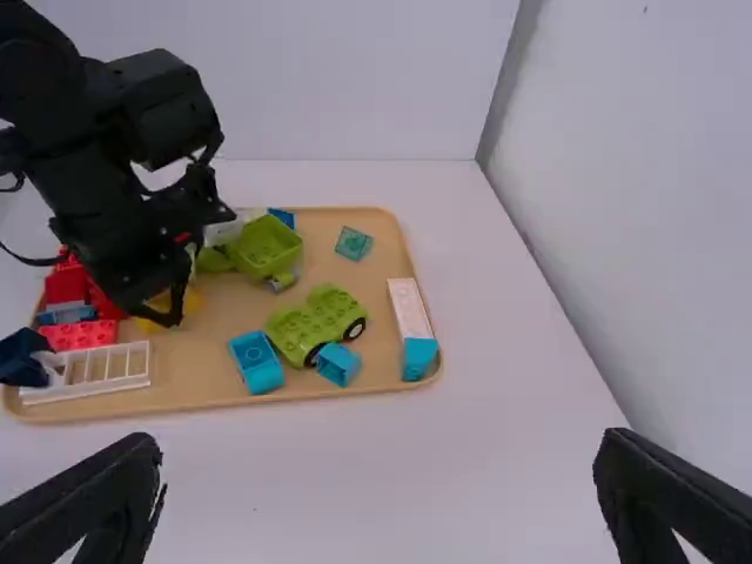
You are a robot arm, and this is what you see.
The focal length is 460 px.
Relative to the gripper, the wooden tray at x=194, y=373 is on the left.
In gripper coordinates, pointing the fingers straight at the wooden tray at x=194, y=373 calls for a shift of 167 mm left and 178 mm down.
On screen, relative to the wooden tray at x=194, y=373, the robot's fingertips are lower.
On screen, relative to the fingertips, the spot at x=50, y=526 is lower.
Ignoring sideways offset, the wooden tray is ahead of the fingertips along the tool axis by 268 mm.
